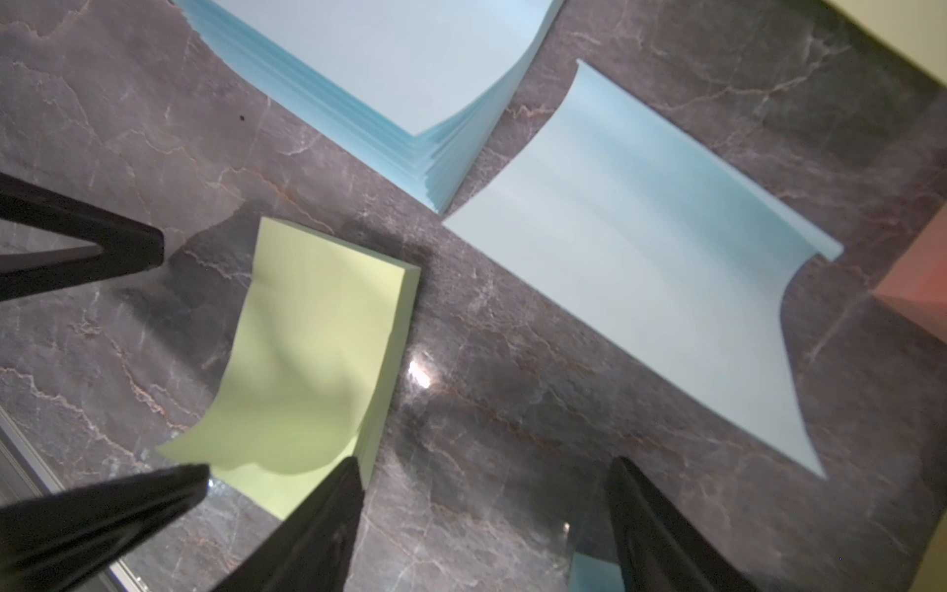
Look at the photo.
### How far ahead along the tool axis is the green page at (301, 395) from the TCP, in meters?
0.015m

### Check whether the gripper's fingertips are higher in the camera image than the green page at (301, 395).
no

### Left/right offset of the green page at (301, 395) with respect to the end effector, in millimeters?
56mm left

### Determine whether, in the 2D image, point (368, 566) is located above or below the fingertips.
below

